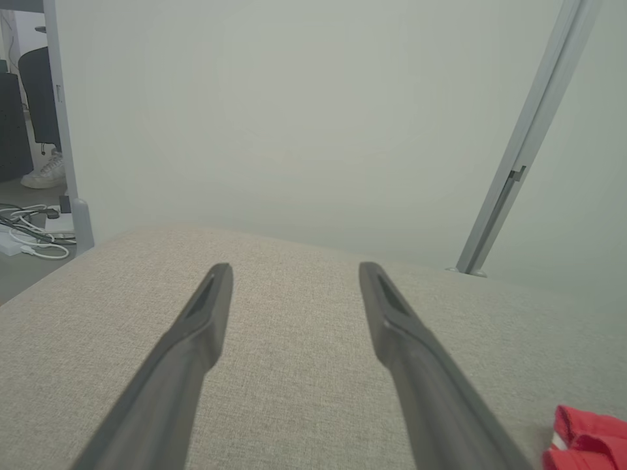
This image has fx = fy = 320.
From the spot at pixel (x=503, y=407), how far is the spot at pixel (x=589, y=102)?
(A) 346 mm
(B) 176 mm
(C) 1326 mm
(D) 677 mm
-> D
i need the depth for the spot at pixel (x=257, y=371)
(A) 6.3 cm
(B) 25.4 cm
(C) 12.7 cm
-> B
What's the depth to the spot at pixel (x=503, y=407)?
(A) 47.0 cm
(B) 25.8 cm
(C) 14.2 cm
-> B
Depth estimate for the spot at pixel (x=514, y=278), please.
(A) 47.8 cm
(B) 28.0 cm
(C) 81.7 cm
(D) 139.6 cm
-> C
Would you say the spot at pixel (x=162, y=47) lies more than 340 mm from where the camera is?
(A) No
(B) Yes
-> B
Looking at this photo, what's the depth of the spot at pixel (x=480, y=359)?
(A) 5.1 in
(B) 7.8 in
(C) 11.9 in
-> C
